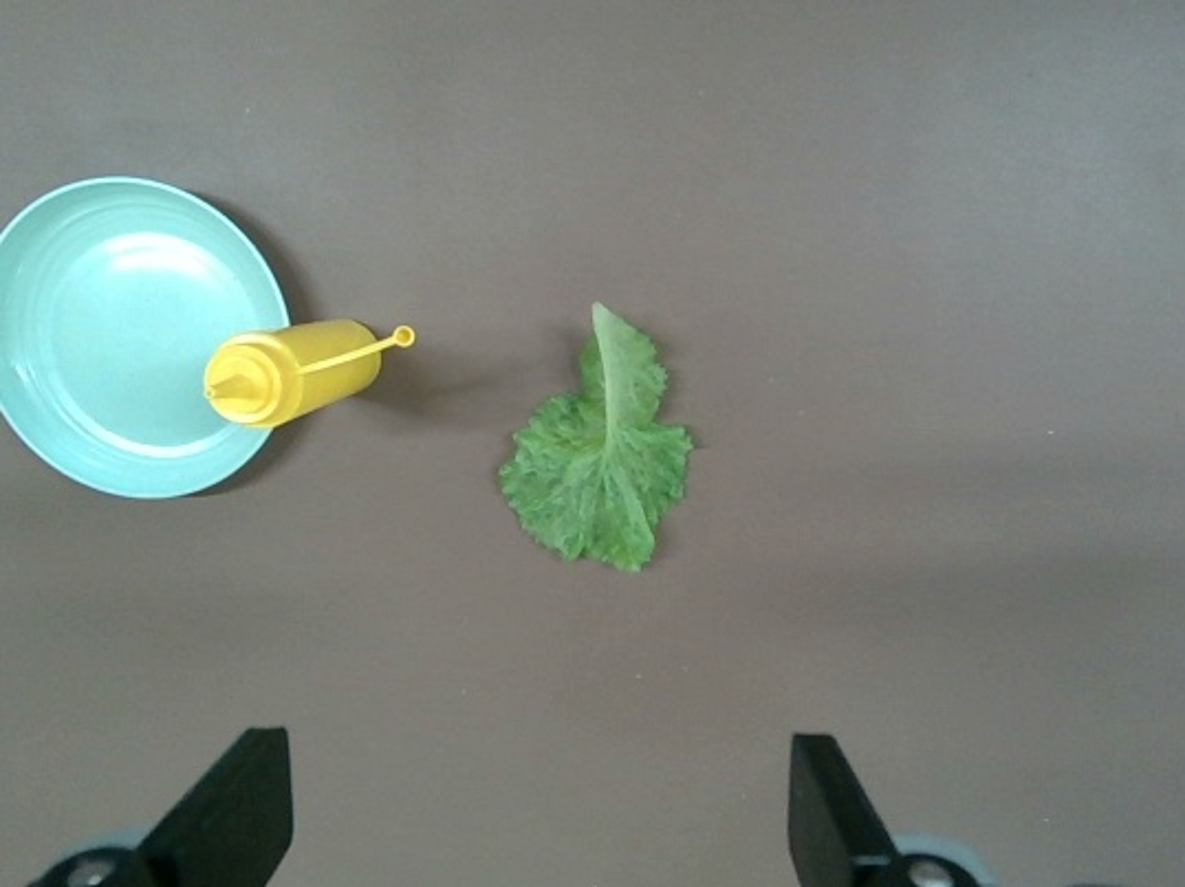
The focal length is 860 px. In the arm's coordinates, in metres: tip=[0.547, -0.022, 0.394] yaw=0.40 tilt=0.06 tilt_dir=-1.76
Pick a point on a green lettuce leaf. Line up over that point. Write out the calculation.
Green lettuce leaf: at (602, 463)
Spot straight below the gripper: (600, 440)
Gap right in the picture: about 0.001 m
Gap up in the picture: about -0.015 m
Picture right, in the arm's axes = (cos(yaw), sin(yaw)) = (cos(0.40), sin(0.40)) = (0.921, 0.389)
Picture up, in the arm's axes = (-sin(yaw), cos(yaw)) = (-0.389, 0.921)
Move = gap right * picture right + gap up * picture up = 0.001 * (0.921, 0.389) + (-0.015) * (-0.389, 0.921) = (0.007, -0.013) m
Goal = tip + move = (0.547, -0.022) + (0.007, -0.013) = (0.554, -0.035) m
Distance to move = sqrt(0.007^2 + (-0.013)^2) = 0.015 m
Lined up to begin with (within 0.02 m)? 0.015 < 0.02, so yes
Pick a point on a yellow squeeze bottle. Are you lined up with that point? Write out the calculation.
Yellow squeeze bottle: at (289, 375)
Spot straight below the gripper: (600, 440)
Gap right in the picture: about -0.144 m
Gap up in the picture: about 0.054 m
Picture right, in the arm's axes = (cos(yaw), sin(yaw)) = (cos(0.40), sin(0.40)) = (0.921, 0.389)
Picture up, in the arm's axes = (-sin(yaw), cos(yaw)) = (-0.389, 0.921)
Move = gap right * picture right + gap up * picture up = -0.144 * (0.921, 0.389) + 0.054 * (-0.389, 0.921) = (-0.154, -0.006) m
Goal = tip + move = (0.547, -0.022) + (-0.154, -0.006) = (0.393, -0.028) m
Distance to move = sqrt((-0.154)^2 + (-0.006)^2) = 0.154 m
Lined up (within 0.02 m)? 0.154 >= 0.02, so no
